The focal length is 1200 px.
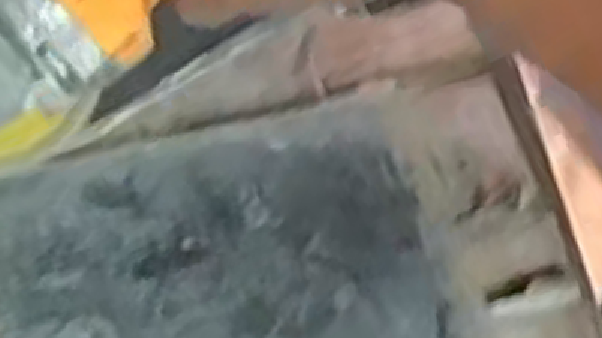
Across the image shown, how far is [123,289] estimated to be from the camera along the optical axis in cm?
50.8

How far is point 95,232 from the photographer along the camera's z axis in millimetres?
522

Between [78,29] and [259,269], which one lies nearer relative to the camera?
[78,29]

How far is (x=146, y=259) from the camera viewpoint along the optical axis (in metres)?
0.52

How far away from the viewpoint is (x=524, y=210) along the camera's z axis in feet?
1.73

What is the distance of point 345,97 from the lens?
1.811ft

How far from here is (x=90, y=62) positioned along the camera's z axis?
0.37 meters

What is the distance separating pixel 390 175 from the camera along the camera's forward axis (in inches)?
21.00

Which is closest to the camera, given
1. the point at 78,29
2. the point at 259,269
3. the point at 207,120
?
the point at 78,29

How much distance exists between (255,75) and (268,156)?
5.4 cm

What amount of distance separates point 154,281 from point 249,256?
0.04 m

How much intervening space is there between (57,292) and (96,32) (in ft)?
0.56

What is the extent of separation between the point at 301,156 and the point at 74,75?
0.18m

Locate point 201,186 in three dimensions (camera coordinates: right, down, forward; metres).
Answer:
(-0.043, 0.008, 0.530)

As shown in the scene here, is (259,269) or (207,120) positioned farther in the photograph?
(207,120)

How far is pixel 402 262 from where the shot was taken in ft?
1.69

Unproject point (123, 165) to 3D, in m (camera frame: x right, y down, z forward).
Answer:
(-0.078, -0.001, 0.537)

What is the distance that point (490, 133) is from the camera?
556mm

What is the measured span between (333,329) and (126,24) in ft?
0.59

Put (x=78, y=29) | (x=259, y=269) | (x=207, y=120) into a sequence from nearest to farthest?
(x=78, y=29) → (x=259, y=269) → (x=207, y=120)

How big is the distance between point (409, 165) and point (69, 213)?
15.1cm

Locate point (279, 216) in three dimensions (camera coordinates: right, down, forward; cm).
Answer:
(-0.9, 2.1, 52.3)
